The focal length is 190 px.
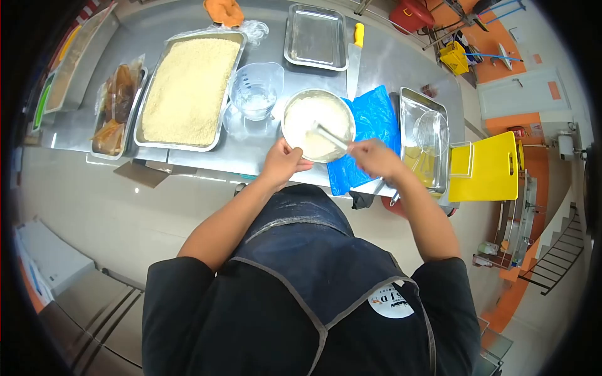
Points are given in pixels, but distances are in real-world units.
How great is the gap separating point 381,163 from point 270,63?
0.329m

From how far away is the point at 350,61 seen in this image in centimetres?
53.8

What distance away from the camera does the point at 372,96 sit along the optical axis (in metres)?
0.551

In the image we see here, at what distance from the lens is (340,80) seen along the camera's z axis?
1.784 feet

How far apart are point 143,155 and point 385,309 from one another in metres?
0.710

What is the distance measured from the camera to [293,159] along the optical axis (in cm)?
41.6

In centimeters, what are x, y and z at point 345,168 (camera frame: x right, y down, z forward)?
(11.7, -6.7, 55.2)

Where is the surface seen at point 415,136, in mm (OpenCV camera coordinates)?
(421, -208, 627)

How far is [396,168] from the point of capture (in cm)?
33.1

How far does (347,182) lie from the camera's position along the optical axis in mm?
557

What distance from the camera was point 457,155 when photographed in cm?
64.6

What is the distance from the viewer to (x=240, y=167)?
1.731ft

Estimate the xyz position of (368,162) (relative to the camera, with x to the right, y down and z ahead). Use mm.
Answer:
(126, -56, 369)

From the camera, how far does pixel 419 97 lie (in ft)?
2.156
